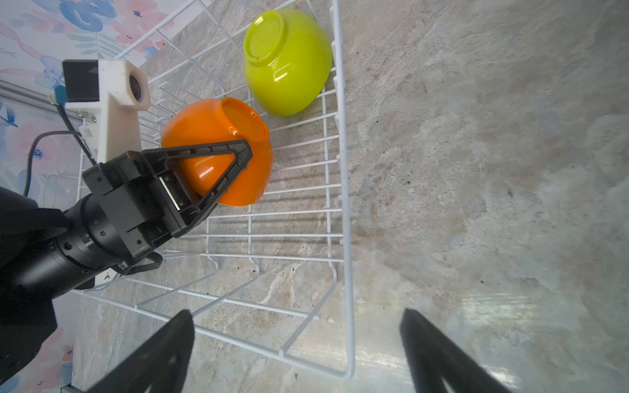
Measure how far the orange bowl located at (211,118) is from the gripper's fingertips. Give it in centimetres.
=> 17.4 cm
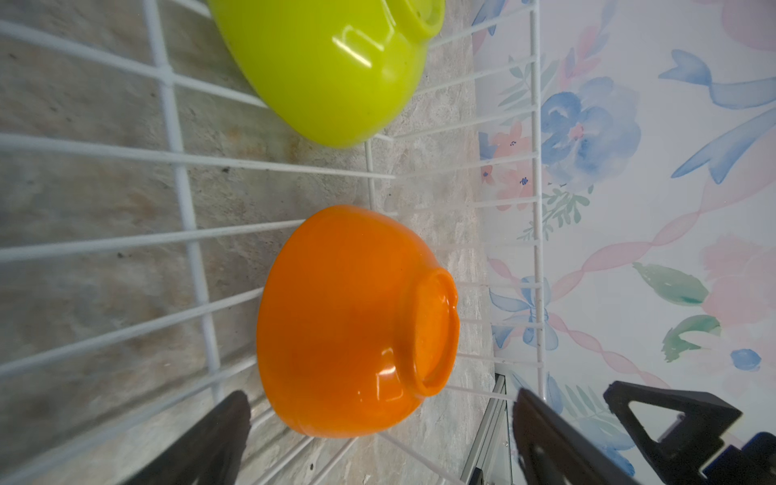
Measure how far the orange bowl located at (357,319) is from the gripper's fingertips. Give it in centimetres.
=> 2.9 cm
